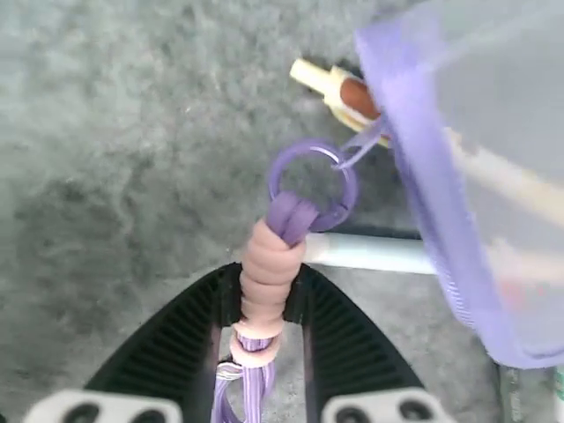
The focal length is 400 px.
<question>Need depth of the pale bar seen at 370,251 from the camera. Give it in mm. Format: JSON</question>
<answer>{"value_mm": 144}</answer>
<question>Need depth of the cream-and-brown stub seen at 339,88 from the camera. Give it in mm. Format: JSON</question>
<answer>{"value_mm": 118}</answer>
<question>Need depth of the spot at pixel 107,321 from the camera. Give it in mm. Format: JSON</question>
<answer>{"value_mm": 177}</answer>
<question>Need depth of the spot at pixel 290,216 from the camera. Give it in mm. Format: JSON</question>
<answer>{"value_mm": 107}</answer>
